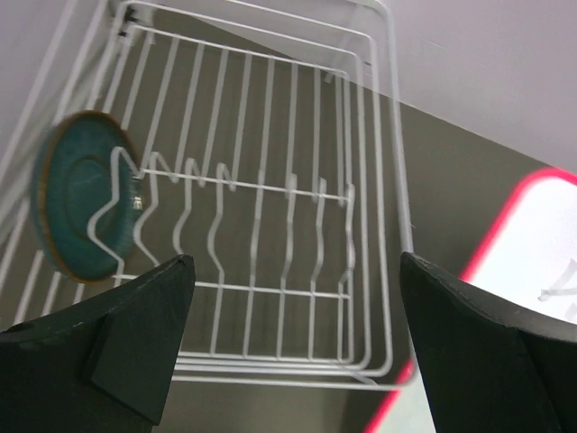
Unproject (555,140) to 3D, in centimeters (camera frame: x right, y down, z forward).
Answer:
(38.1, -11.1, 50.5)

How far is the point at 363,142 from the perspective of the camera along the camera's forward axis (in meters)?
0.454

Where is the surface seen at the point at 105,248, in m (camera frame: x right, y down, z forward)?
(-0.157, 0.026, 0.292)

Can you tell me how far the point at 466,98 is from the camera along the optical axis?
48.3 cm

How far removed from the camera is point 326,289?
375 millimetres

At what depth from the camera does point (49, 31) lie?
0.371m

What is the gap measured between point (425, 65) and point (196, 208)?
34.3 centimetres

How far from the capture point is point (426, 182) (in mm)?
463

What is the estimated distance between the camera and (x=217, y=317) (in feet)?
1.087

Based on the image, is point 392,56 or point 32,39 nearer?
point 32,39

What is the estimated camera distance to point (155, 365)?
4.32 inches

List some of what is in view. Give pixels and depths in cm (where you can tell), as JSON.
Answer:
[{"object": "white wire dish rack", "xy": [271, 226]}, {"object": "dark teal plate", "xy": [79, 193], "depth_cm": 26.8}]

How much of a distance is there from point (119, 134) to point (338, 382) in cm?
30.9

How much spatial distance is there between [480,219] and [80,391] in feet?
1.604

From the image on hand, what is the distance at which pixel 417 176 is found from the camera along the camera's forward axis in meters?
0.464

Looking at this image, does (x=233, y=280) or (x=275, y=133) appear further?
(x=275, y=133)

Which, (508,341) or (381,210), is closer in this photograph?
(508,341)

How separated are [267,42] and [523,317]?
47.5 centimetres
